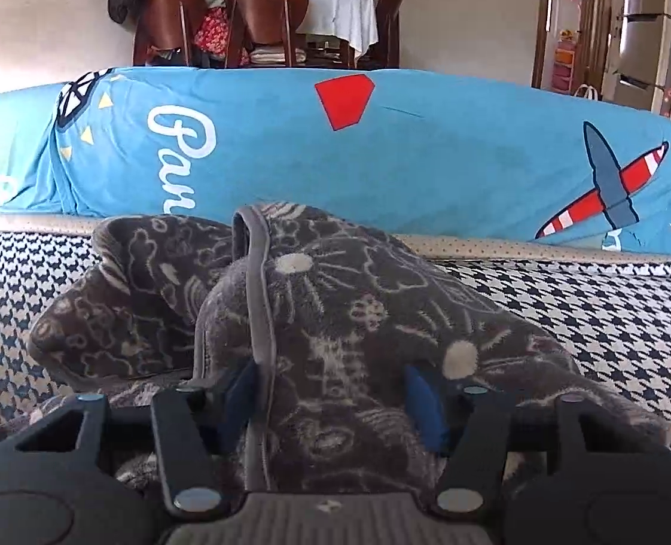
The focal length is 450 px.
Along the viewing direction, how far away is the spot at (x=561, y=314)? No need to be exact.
36 centimeters
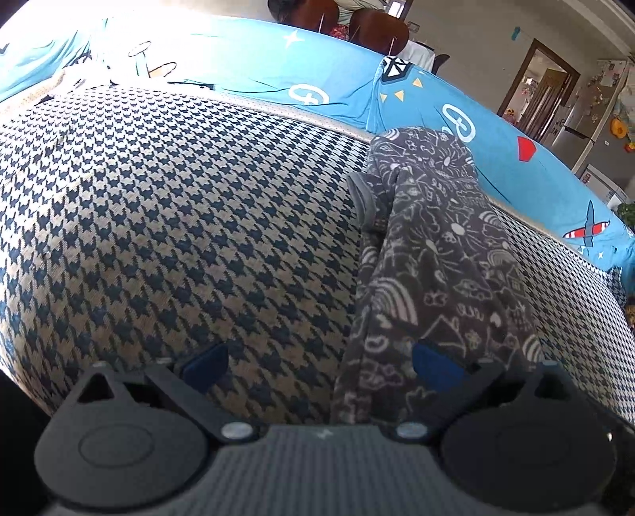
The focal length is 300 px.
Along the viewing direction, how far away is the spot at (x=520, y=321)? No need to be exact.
22 centimeters
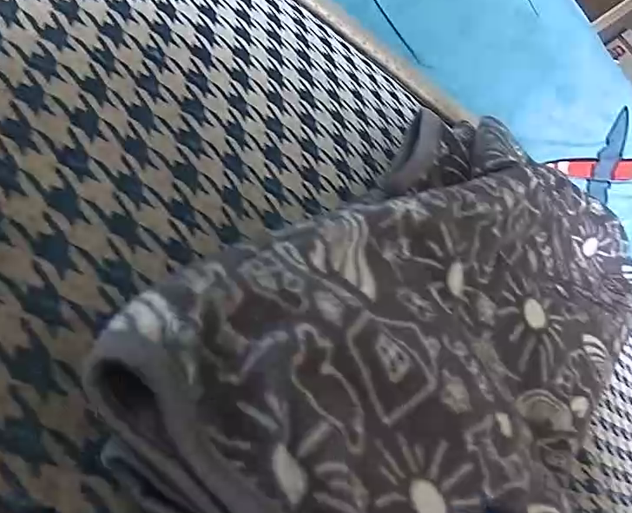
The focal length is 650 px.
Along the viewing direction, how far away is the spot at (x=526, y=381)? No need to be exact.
31 centimeters
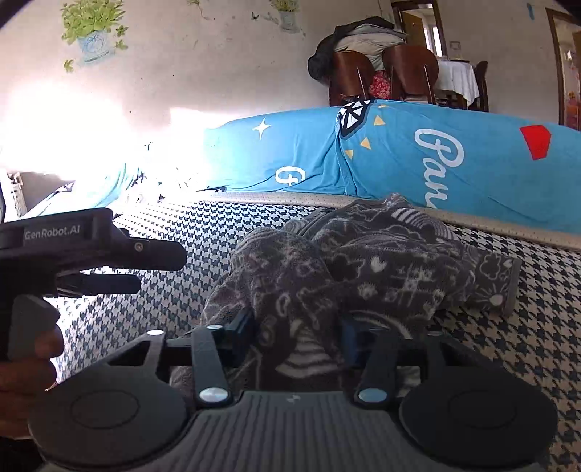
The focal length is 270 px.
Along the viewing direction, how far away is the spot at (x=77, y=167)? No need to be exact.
85 centimeters
